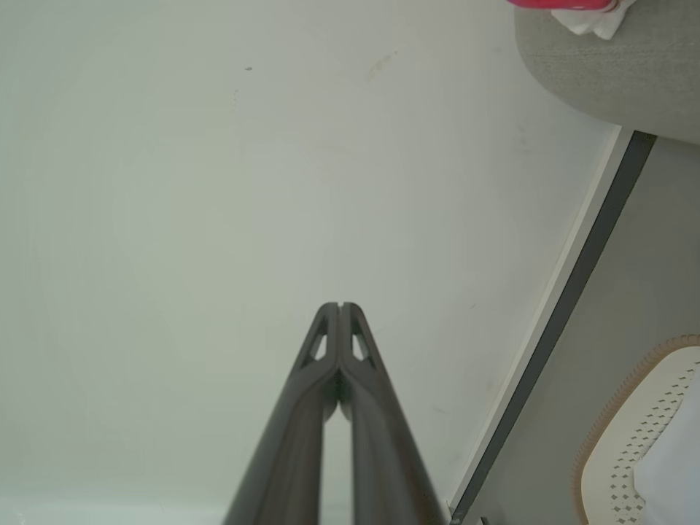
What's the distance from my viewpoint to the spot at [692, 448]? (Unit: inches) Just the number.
14
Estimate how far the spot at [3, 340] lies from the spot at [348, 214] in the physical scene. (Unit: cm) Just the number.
68
